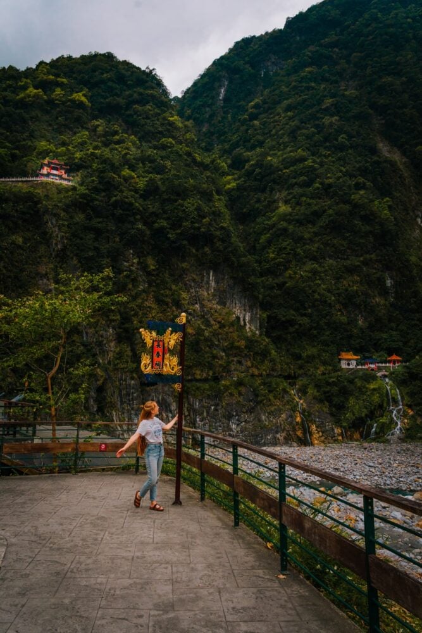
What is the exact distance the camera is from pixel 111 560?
3.71 metres

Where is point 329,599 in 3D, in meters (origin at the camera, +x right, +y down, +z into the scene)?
(0.97, 2.30, 3.19)

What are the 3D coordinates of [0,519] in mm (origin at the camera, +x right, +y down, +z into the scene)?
(-2614, 2523, 4891)

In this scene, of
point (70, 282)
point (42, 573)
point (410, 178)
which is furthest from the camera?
point (410, 178)

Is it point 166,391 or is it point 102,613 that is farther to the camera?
point 166,391

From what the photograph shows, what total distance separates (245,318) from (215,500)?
3498 centimetres

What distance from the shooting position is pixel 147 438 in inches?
216

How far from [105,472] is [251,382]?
2632 centimetres

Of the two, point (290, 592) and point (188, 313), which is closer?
point (290, 592)

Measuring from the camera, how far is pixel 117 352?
3053 cm

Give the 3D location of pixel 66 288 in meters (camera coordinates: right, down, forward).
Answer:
(-3.93, -0.75, 10.65)

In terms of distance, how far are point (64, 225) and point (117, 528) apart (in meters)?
31.9

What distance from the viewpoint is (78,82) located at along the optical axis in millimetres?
59062

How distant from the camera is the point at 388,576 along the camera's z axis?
7.77 ft

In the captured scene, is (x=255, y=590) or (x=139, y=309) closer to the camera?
(x=255, y=590)

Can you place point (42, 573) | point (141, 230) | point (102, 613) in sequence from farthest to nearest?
point (141, 230) → point (42, 573) → point (102, 613)

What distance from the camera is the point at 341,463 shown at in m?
24.1

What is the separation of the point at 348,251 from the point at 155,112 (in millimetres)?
34187

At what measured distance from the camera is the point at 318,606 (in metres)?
3.01

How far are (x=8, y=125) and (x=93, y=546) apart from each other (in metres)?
50.0

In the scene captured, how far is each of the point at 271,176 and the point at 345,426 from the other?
136 ft

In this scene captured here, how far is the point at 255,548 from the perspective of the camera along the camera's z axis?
13.6 ft

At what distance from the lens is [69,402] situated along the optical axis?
375 inches
